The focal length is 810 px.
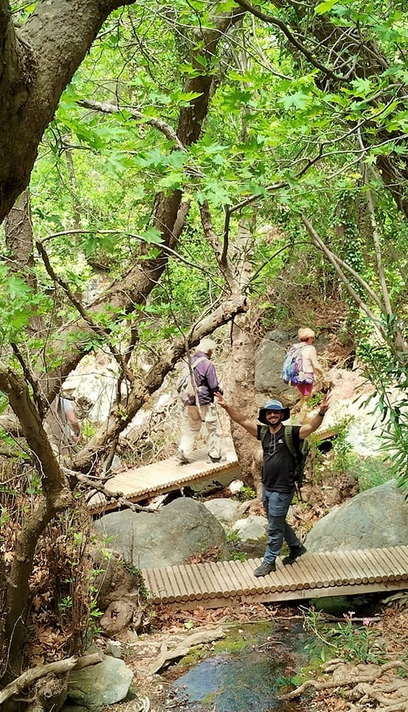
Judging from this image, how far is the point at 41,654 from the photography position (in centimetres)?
527

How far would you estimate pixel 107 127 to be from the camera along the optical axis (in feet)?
10.8

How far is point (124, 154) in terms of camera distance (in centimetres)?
334

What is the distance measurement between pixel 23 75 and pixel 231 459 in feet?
29.5

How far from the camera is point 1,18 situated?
62.2 inches

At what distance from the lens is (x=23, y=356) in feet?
12.8

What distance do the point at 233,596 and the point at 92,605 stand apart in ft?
6.12

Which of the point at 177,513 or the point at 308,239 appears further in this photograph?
the point at 177,513

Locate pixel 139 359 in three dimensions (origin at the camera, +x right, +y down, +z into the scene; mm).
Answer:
(-705, 43, 8738)

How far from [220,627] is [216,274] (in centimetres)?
315

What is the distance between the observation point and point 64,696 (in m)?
5.37

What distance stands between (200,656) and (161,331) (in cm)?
285

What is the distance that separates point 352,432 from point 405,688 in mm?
5177

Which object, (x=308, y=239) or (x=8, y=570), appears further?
(x=308, y=239)

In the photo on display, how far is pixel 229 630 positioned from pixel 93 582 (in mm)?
1598

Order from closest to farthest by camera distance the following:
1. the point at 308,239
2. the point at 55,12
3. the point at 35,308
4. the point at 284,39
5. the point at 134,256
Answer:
1. the point at 55,12
2. the point at 35,308
3. the point at 284,39
4. the point at 134,256
5. the point at 308,239

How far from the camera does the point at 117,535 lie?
291 inches

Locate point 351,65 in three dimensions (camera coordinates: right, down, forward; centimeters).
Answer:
(69, -136, 380)

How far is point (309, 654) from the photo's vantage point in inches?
251

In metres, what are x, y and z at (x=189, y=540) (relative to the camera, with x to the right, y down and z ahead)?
(-0.15, 1.90, 8.25)

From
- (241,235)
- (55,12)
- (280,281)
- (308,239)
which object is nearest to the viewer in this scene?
(55,12)

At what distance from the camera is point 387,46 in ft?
11.5

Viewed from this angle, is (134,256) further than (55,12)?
Yes
